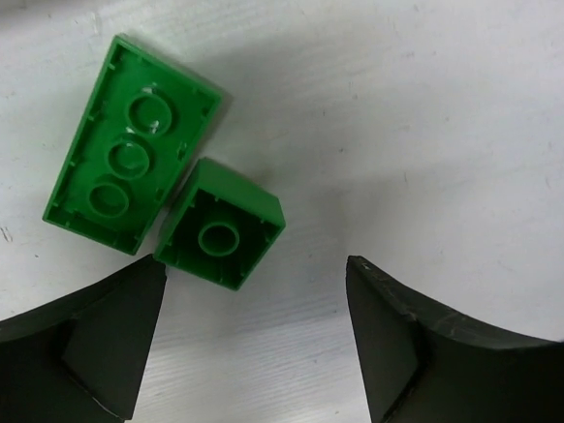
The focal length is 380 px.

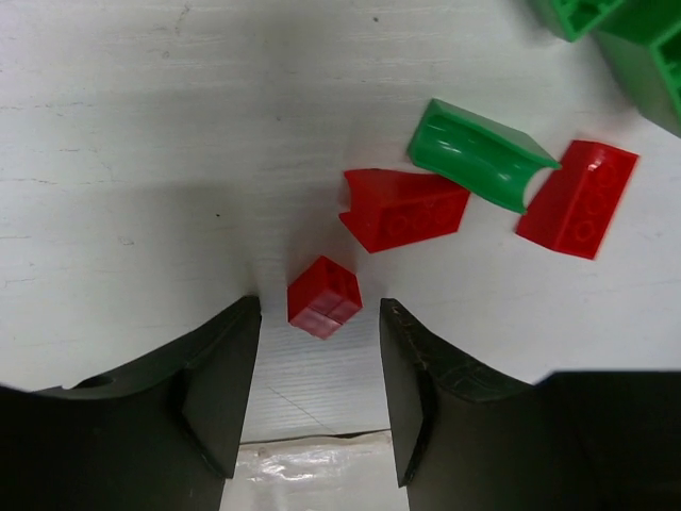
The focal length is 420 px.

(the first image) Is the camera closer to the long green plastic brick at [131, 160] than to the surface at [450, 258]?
yes
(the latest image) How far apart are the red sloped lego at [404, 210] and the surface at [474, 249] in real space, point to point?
1.7 in
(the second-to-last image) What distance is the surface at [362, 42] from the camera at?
4.7 in
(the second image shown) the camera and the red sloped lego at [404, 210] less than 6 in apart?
yes
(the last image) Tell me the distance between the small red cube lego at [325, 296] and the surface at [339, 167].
1.6 in
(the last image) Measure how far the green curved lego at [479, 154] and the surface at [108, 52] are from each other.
3.6 in
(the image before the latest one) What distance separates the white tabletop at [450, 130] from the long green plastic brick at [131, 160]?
4.3 in
